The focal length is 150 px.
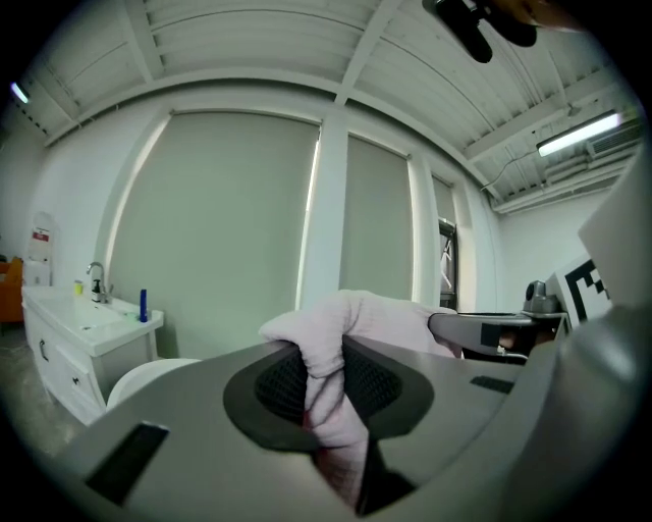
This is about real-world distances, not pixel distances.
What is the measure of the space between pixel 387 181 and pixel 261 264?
51.82 inches

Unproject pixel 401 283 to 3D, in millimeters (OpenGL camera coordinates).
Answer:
(671, -201, -1226)

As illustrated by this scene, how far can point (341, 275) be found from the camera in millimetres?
1092

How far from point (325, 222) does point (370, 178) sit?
0.723m

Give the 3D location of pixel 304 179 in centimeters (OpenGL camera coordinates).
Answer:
(-14.4, 61.0, -108.4)

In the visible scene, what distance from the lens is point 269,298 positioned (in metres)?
0.939

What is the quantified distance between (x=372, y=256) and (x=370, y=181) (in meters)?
0.670

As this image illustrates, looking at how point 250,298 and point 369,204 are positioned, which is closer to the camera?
point 250,298

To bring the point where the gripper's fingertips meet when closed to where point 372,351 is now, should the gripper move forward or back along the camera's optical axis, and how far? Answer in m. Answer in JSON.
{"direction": "back", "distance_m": 0.038}

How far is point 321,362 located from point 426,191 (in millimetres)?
1662

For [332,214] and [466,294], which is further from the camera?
[466,294]

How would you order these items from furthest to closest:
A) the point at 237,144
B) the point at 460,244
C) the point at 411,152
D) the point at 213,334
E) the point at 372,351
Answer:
the point at 460,244 > the point at 411,152 > the point at 237,144 > the point at 213,334 > the point at 372,351

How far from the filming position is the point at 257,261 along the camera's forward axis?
37.03 inches

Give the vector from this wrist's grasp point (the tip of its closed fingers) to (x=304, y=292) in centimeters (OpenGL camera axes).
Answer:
(-11.5, -12.3, -73.7)

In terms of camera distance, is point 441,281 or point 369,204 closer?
point 369,204

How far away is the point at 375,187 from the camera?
1259mm

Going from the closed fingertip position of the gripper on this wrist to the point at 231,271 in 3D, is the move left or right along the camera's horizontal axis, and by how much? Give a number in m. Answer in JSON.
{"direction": "left", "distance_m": 0.583}

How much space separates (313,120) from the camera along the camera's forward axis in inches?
44.85

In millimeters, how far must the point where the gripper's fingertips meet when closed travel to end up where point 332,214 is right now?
902

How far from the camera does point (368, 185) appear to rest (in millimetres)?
1240

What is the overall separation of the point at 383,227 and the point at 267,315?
43.68 inches

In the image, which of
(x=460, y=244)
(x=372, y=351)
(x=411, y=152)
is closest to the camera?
(x=372, y=351)

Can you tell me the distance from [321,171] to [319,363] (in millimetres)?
1104

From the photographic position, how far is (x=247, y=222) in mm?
943

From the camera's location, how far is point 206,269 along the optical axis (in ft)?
2.764

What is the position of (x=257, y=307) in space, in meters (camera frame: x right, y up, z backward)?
(-0.417, -0.297, -0.911)

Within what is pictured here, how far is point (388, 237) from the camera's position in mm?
1236
